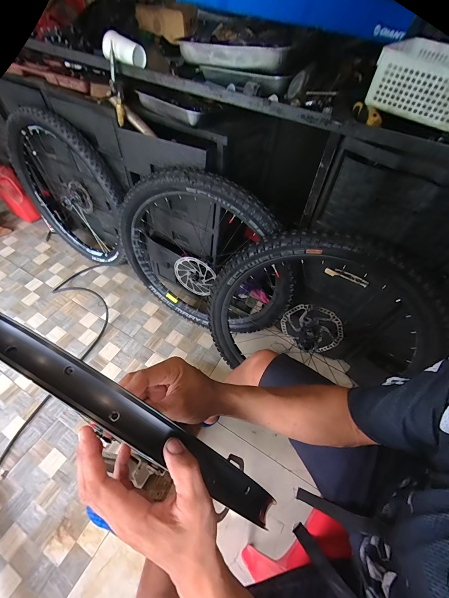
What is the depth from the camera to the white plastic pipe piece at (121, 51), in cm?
67.7
